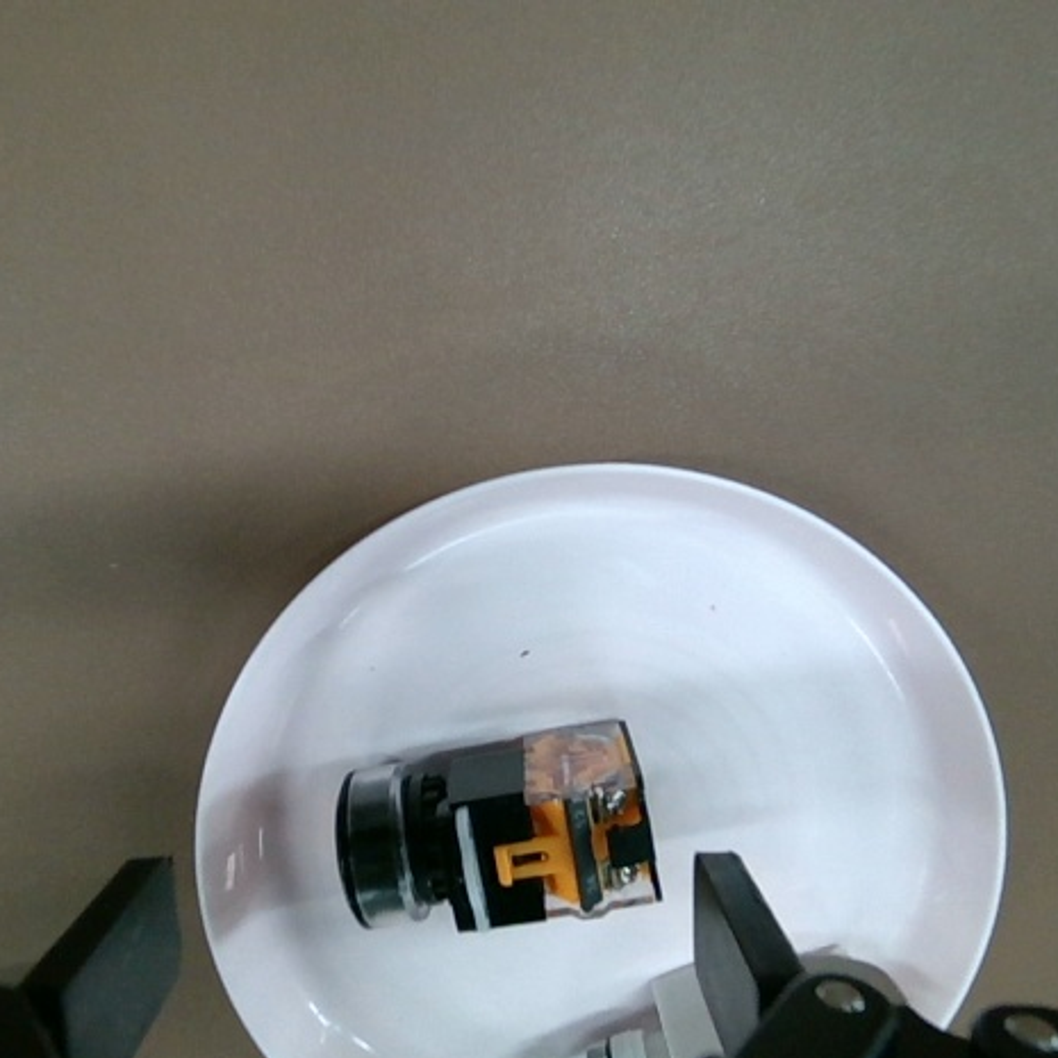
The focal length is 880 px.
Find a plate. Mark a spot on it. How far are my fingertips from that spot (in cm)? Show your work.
Where the fingertips would meet: pixel (433, 870), depth: about 16.4 cm
Plate: pixel (797, 704), depth: about 21.1 cm
Ahead = object depth - fingertip depth = 21.1 - 16.4 = 4.7 cm
Right of the fingertips: about 8.4 cm
Down from the fingertips: about -2.3 cm
Distance = sqrt(ahead^2 + right^2 + down^2) = sqrt(4.7^2 + 8.4^2 + (-2.3)^2) = 9.9 cm
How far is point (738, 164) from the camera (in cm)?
19.4
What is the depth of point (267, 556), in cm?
21.0
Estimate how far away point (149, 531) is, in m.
0.208
